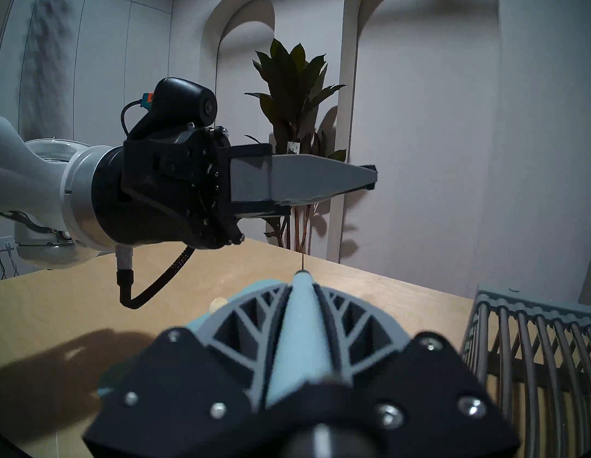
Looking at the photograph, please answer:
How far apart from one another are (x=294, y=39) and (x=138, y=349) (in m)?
1.775

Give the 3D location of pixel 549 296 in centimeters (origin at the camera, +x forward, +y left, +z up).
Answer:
(98.8, -112.6, -31.2)

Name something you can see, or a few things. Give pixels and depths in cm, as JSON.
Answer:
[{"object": "table", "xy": [50, 314], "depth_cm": 30.2}]

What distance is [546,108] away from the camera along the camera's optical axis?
2.876ft

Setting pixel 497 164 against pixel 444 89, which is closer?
pixel 497 164

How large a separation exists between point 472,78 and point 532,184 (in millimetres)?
615

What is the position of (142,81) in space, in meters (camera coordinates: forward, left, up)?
(2.057, 1.320, 1.250)

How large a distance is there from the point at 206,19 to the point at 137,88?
0.808 m

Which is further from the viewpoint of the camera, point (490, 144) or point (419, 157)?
point (419, 157)

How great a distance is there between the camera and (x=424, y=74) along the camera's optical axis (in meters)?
1.292

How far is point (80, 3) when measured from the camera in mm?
1448

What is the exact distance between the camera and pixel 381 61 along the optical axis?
4.623 feet

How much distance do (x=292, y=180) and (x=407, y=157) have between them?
1484mm

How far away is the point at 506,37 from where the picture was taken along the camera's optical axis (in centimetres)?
89.6

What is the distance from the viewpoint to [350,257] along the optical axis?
69.85 inches

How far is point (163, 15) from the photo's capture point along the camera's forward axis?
2001mm

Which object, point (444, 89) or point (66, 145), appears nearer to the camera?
point (66, 145)

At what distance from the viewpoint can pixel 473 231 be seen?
131.0cm
